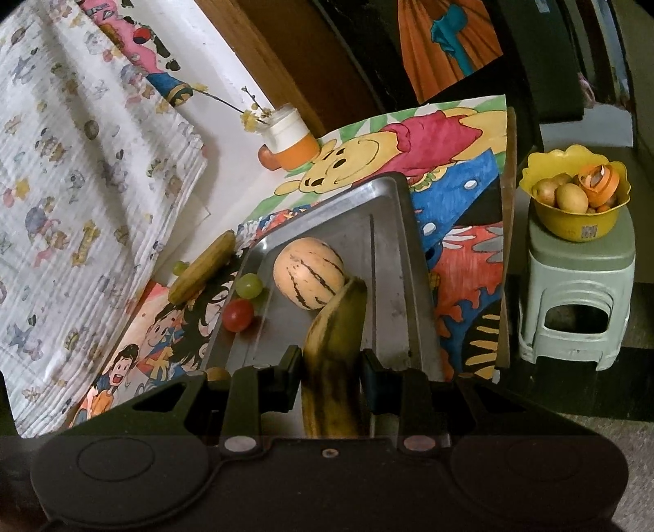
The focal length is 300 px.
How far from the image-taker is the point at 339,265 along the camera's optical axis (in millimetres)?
222

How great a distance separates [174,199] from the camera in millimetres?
457

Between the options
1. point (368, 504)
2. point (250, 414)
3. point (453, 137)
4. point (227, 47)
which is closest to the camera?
point (368, 504)

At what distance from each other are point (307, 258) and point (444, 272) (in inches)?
3.70

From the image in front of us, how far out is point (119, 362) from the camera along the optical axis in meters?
0.386

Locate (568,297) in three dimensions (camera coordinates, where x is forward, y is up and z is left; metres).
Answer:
(0.457, -0.029, -0.459)

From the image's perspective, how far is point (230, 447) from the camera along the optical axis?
0.053 meters

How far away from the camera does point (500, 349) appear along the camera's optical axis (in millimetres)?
148

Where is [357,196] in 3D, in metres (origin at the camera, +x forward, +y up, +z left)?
(0.303, 0.087, -0.027)

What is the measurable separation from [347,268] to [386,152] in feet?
0.713

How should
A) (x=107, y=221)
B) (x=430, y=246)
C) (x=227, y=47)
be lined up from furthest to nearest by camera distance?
(x=227, y=47)
(x=107, y=221)
(x=430, y=246)

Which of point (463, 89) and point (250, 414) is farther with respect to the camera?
point (463, 89)

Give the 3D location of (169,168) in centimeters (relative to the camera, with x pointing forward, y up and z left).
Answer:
(44.3, 19.3, 27.3)

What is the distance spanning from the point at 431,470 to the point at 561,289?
585mm

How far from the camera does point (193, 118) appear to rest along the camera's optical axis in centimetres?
48.4

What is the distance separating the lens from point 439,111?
1.266 feet

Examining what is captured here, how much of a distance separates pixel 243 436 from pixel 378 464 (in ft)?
0.094

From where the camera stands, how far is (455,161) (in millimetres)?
267

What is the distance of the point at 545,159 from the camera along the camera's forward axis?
0.444 metres

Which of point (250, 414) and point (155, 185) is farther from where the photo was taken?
point (155, 185)

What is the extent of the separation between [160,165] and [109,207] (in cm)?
11.1

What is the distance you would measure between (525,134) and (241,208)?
1.236 metres
